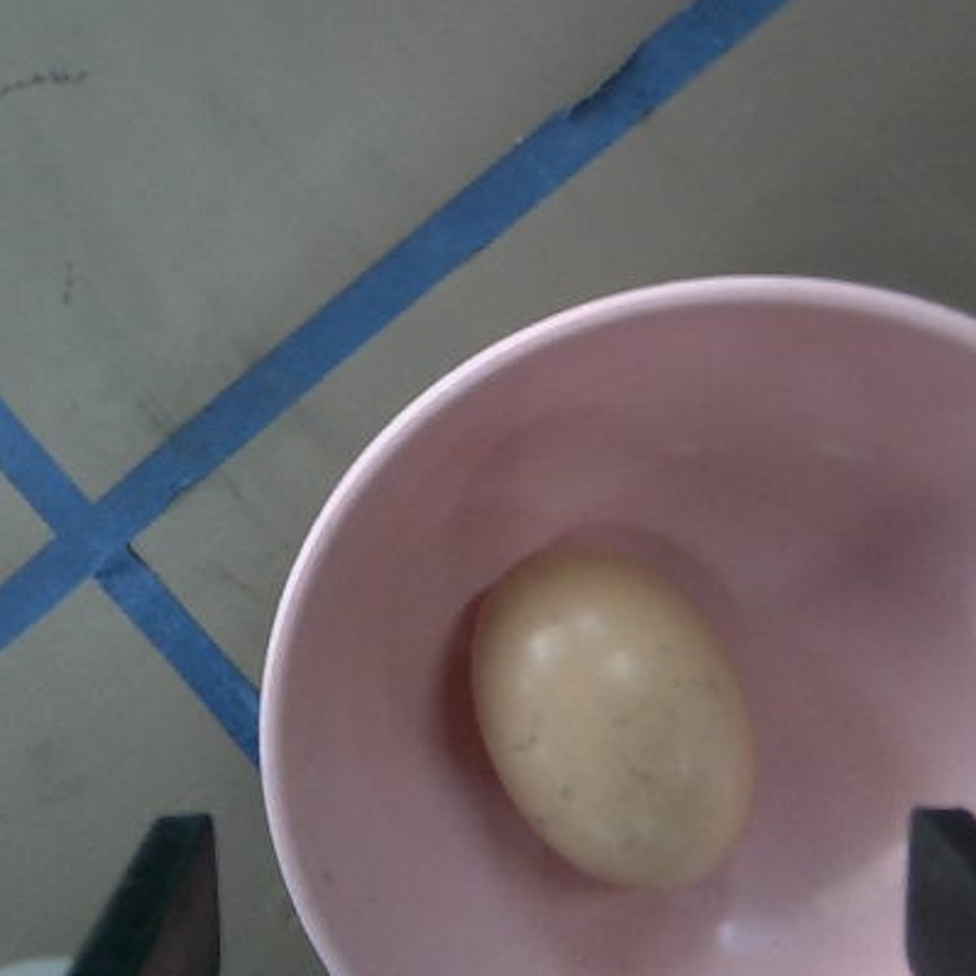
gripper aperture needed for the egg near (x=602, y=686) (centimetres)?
4.2 centimetres
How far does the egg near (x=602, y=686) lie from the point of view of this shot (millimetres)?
176 millimetres
